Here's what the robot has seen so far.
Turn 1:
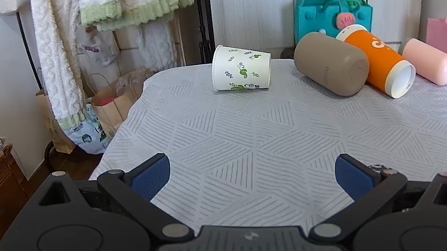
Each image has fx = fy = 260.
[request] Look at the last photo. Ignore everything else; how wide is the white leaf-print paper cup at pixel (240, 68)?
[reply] approximately 8.4 centimeters
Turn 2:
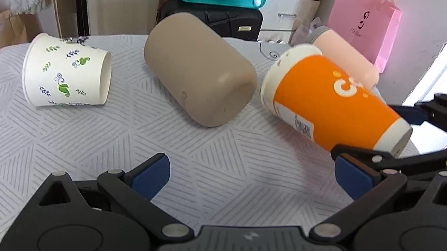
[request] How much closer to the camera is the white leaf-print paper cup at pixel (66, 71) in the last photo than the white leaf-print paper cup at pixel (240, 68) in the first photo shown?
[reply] 18.1 centimeters
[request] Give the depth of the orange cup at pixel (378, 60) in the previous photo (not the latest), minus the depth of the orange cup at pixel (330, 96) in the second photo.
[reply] 15.1 centimeters
